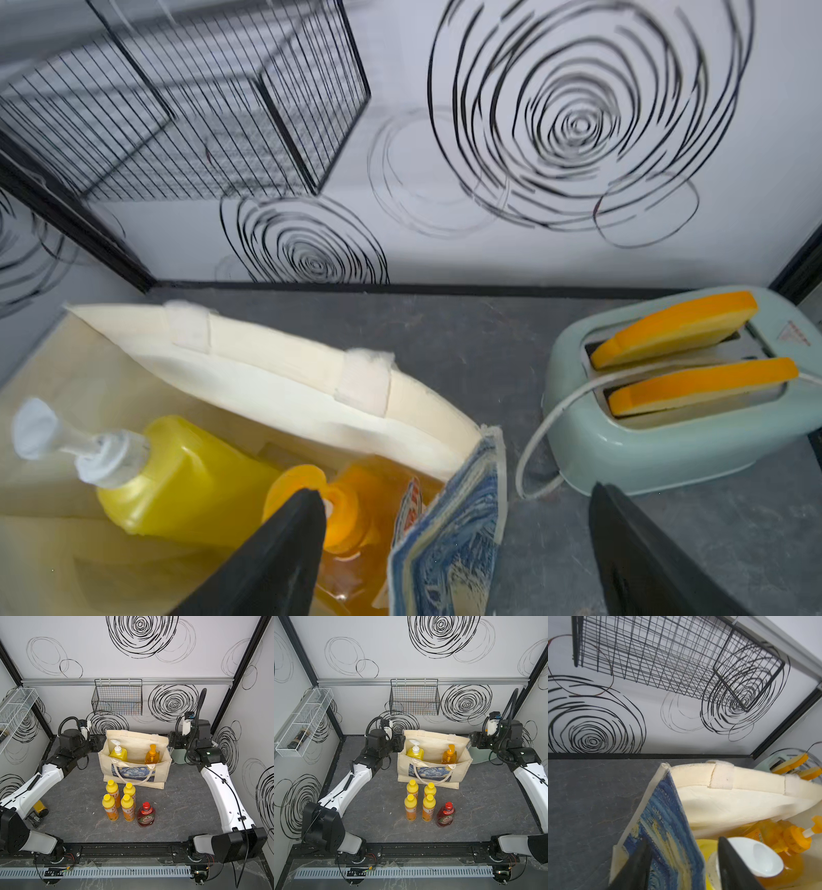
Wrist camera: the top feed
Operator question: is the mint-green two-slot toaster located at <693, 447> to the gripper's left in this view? No.
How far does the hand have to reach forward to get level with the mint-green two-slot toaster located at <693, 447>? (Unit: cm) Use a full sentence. Projected onto the approach axis, the distance from the fingertips to the mint-green two-slot toaster located at <693, 447> comes to 13.2 cm.
